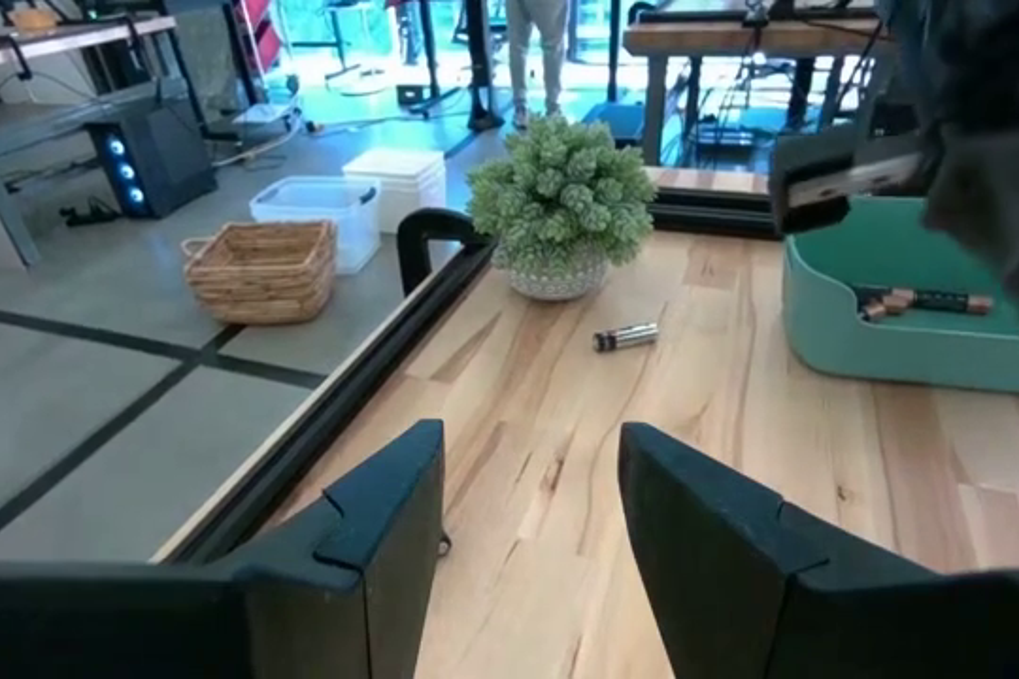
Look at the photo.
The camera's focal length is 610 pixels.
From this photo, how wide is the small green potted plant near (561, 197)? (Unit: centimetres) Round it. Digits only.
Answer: 13
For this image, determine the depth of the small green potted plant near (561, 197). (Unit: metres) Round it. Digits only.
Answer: 0.45
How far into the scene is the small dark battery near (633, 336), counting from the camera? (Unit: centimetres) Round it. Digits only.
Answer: 47
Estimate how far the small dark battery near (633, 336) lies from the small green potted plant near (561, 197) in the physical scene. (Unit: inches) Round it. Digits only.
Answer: 5
